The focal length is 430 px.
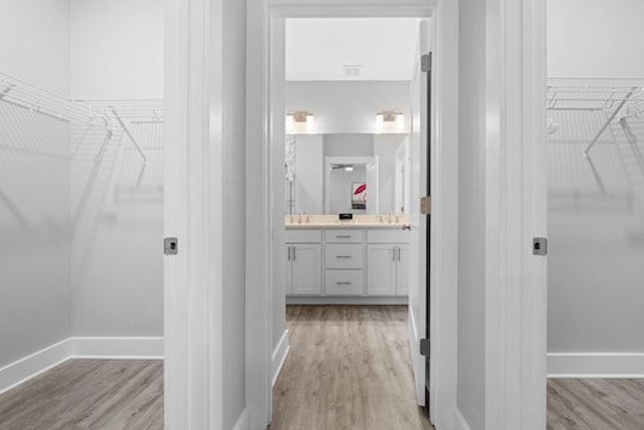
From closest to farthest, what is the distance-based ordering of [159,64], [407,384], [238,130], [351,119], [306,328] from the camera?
[238,130] → [407,384] → [159,64] → [306,328] → [351,119]

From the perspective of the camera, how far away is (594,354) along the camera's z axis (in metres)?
2.55

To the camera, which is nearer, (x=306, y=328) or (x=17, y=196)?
(x=17, y=196)

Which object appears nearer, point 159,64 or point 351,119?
point 159,64

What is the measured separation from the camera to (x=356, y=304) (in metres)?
4.57

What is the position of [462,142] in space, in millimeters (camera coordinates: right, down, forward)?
(615, -316, 1834)

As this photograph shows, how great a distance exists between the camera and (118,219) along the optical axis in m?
3.04

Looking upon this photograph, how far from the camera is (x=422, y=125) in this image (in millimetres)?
2196

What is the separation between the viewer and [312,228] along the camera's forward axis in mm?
4546

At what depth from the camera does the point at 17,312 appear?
261cm

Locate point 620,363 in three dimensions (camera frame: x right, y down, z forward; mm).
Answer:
(1826, 910, 2529)

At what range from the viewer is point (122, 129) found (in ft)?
10.1

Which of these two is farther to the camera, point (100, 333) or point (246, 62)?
point (100, 333)

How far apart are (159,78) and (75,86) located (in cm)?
58

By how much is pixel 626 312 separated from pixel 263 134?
2.41 meters

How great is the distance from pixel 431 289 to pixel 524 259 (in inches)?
29.3

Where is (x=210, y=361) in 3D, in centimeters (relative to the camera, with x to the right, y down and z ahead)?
(-36, 48, 144)

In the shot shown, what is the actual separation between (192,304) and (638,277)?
8.55 ft

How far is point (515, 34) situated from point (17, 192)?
2.73 m

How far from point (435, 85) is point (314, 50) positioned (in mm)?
2398

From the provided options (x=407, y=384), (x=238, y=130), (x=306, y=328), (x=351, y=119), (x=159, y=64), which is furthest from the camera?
(x=351, y=119)

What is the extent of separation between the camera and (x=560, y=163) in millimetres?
2544

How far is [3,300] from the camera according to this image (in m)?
2.51
